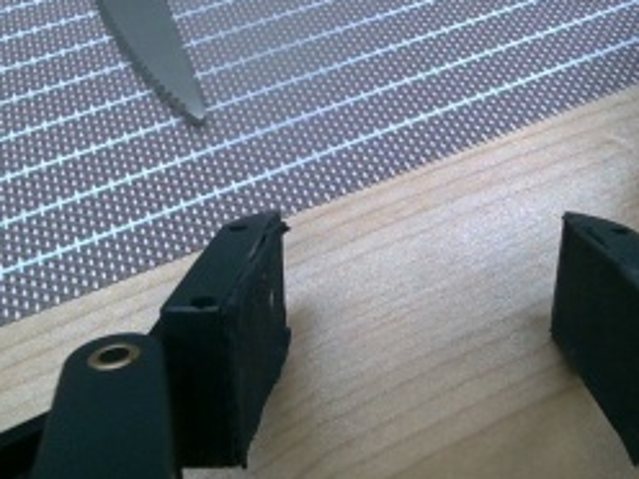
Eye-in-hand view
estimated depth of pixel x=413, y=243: 12 centimeters.
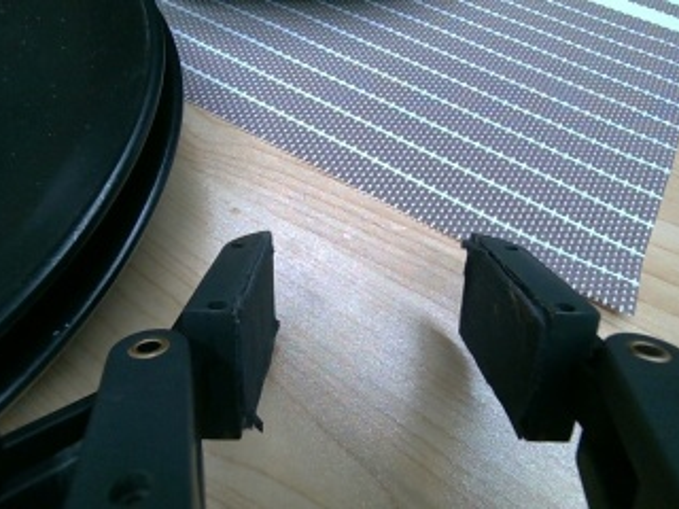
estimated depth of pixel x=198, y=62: 16 centimeters.
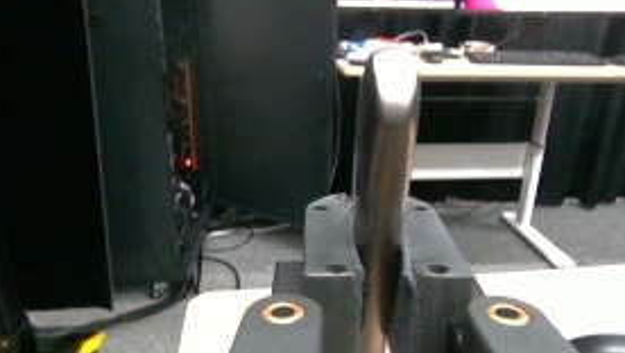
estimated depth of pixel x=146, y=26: 127 centimeters.
